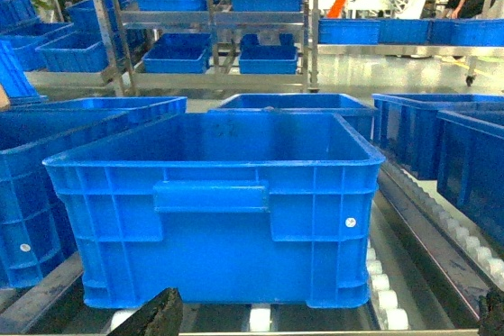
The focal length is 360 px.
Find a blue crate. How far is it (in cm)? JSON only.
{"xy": [231, 204], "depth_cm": 32.5}
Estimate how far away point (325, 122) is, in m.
0.72
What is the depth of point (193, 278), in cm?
37.6
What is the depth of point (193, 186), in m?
0.32
